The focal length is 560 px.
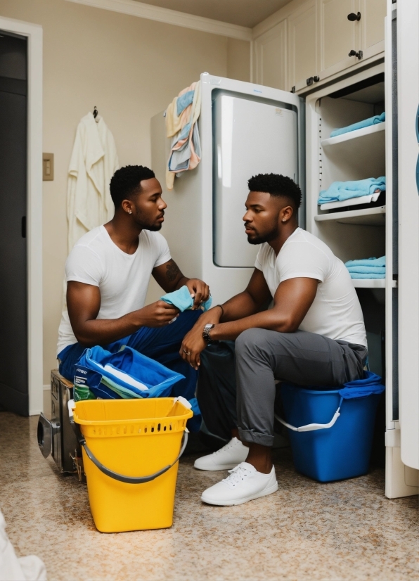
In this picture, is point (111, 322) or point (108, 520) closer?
point (108, 520)

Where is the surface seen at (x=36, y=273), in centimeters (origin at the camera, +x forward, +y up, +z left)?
(296, 9, 91)

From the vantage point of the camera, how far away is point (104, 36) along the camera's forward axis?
343 centimetres

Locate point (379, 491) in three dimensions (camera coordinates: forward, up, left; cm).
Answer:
(192, -69, -58)

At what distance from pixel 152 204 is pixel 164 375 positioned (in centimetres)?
74

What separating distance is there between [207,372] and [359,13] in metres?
1.59

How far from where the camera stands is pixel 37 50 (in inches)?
115

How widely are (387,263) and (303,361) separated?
17.0 inches

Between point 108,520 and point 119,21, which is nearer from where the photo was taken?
point 108,520

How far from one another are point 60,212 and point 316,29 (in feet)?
5.70

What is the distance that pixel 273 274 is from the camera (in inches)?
87.7

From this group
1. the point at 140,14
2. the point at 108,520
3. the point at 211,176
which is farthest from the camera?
the point at 140,14

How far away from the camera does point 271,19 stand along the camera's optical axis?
2900 millimetres

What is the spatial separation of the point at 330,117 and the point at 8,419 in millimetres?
2209

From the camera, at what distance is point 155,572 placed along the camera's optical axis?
136 cm

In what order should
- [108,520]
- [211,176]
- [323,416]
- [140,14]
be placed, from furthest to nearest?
[140,14] → [211,176] → [323,416] → [108,520]

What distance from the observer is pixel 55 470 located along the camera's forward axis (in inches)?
84.0

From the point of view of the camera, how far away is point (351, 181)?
8.01 feet

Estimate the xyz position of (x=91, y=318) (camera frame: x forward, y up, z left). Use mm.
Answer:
(2078, -106, 437)

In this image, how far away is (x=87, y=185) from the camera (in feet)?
10.8

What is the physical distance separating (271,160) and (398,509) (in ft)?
5.00

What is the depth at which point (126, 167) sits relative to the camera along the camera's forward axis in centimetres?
236

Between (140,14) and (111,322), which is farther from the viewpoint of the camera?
(140,14)
